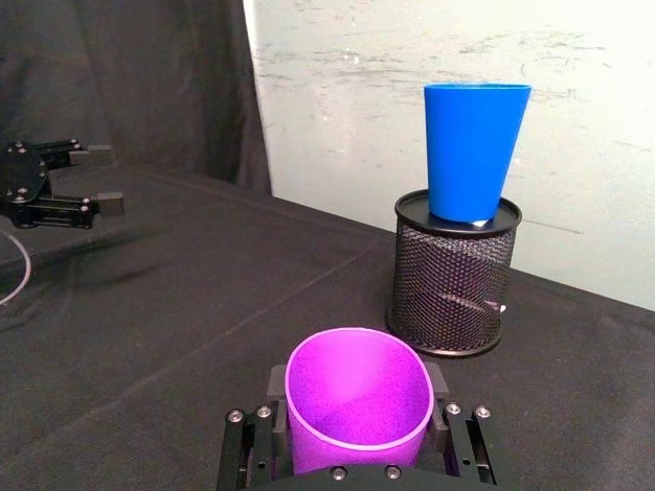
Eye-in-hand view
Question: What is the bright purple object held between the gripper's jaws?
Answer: The bright purple object is a cup.

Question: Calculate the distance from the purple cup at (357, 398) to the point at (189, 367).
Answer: 16.2 cm

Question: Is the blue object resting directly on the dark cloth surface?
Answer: No, the blue object is resting on top of a black mesh container.

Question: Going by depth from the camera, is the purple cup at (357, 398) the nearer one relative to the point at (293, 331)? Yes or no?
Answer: yes

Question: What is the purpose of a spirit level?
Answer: A spirit level is used to check whether a surface is perfectly horizontal or vertical.

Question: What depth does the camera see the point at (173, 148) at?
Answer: 88.3 cm

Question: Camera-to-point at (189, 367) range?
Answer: 28.6 cm

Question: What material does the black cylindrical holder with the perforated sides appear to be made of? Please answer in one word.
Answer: Metal

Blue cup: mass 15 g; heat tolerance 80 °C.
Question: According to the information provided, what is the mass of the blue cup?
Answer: 15 g

